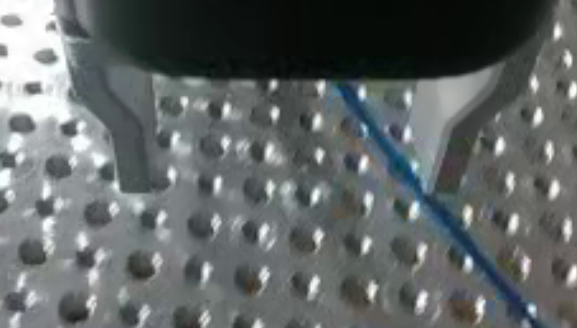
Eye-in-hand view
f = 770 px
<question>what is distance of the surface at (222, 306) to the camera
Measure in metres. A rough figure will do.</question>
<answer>Approximately 0.20 metres.</answer>
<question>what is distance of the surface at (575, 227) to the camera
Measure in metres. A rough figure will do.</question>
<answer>Approximately 0.23 metres.</answer>
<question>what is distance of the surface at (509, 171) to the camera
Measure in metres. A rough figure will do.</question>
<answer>Approximately 0.24 metres.</answer>
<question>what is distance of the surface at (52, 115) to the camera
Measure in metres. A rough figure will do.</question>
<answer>Approximately 0.23 metres.</answer>
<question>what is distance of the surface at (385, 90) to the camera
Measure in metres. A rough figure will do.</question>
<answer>Approximately 0.25 metres.</answer>
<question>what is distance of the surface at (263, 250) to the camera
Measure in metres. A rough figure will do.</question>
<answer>Approximately 0.21 metres.</answer>
